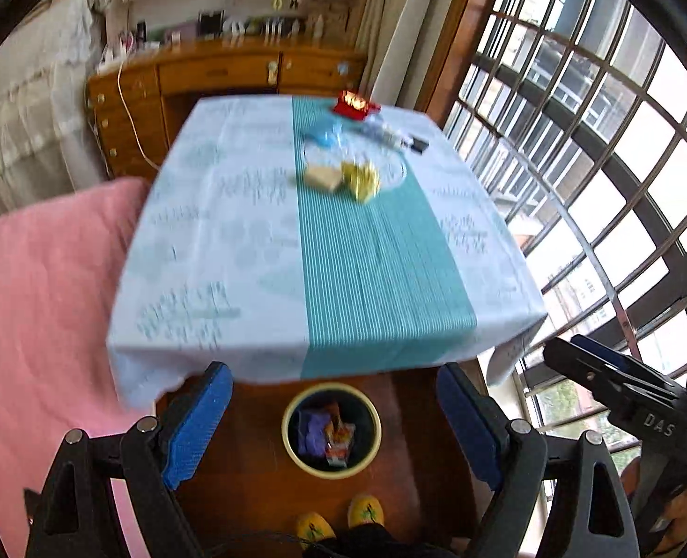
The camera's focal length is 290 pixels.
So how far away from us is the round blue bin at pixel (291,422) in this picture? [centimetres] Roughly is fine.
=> 65 cm.
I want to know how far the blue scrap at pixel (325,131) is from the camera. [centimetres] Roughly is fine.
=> 50 cm.
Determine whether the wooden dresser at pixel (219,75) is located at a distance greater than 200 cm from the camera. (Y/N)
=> N.
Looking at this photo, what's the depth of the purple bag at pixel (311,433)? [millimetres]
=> 688 mm.
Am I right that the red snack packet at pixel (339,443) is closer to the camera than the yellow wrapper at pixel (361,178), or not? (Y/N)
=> N.
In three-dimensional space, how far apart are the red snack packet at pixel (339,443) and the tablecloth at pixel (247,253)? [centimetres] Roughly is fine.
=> 58 cm.
